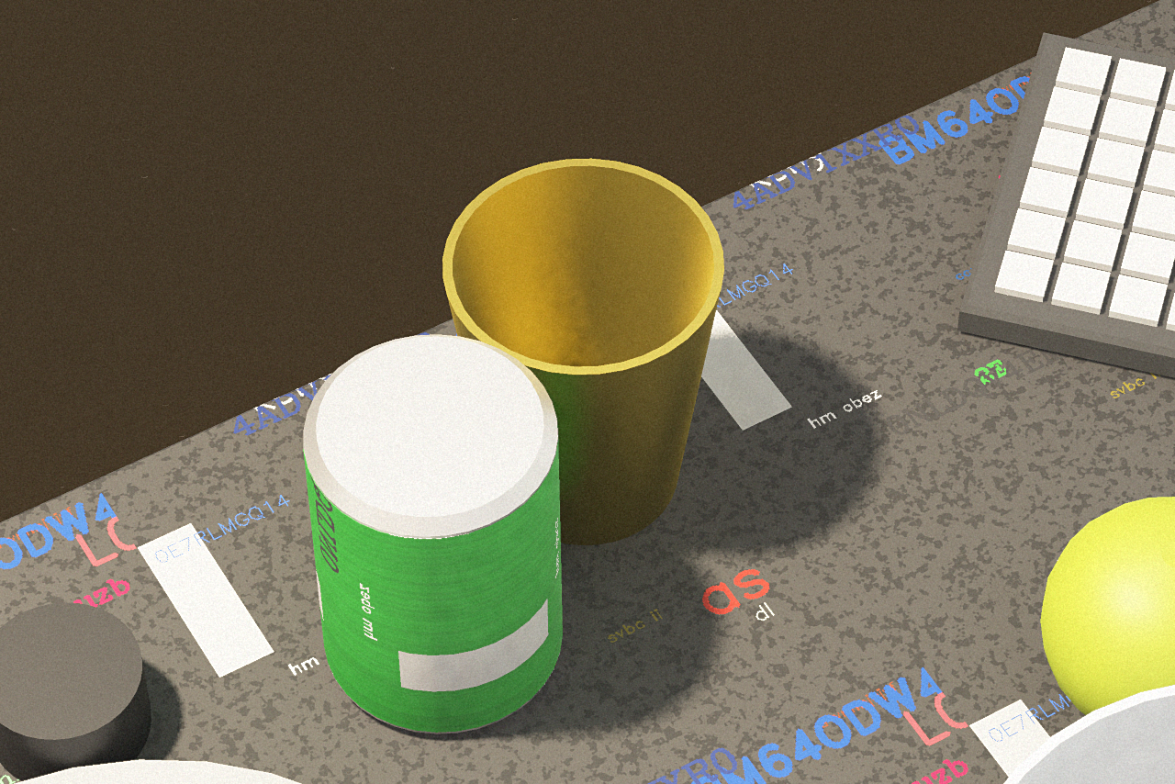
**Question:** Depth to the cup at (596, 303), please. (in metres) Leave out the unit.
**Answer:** 1.26

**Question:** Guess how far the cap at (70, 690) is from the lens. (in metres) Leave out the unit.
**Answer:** 1.19

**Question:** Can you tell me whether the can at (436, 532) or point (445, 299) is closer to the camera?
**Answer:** can at (436, 532)

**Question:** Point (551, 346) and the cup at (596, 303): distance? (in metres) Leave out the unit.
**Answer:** 0.02

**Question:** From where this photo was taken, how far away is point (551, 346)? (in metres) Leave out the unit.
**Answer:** 1.27

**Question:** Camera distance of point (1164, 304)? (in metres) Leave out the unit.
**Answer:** 1.30

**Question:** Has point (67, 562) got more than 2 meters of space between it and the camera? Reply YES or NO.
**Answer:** NO

